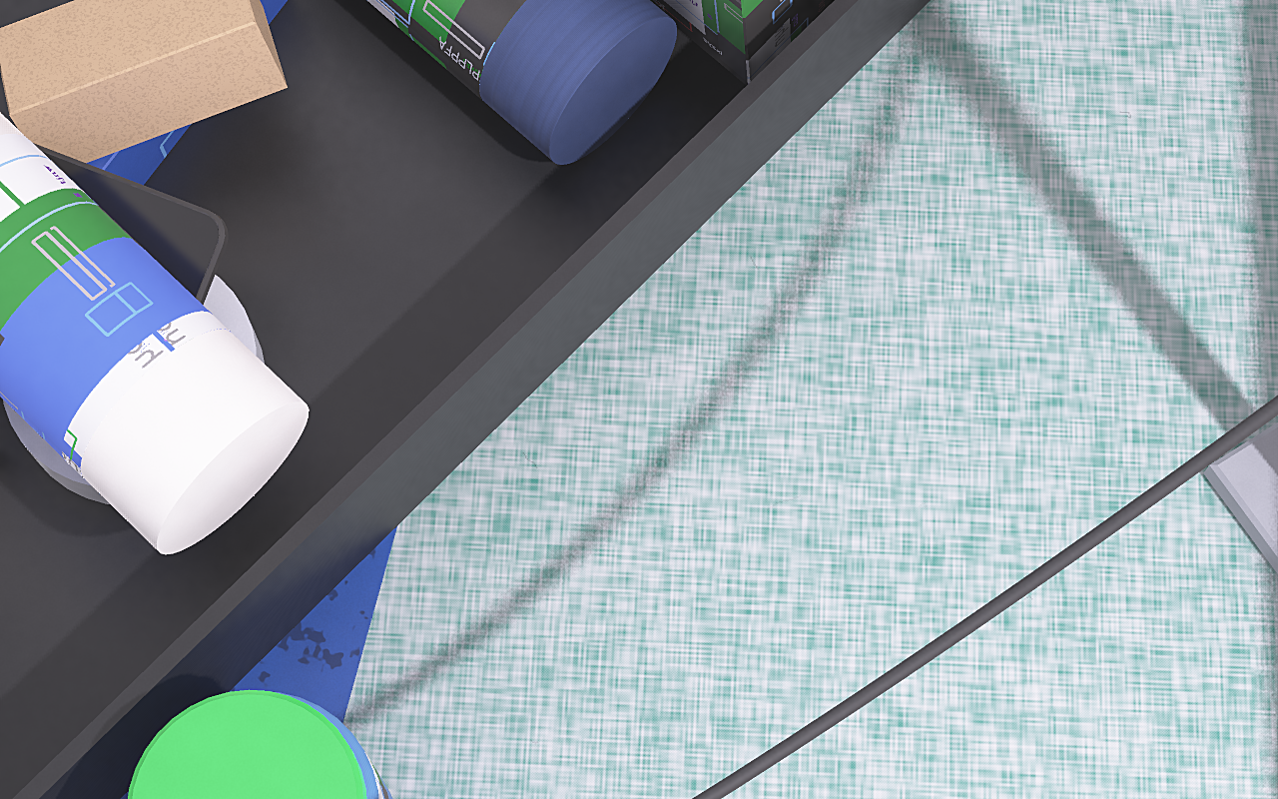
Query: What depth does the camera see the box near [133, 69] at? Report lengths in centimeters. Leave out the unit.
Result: 92.0
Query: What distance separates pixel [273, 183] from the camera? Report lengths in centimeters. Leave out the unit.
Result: 99.5
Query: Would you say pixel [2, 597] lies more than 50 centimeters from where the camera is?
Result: yep
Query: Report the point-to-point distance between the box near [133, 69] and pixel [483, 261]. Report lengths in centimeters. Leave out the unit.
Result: 16.3
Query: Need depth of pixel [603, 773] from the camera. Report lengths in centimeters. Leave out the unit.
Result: 91.7
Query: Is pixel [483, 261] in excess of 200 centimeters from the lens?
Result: nope
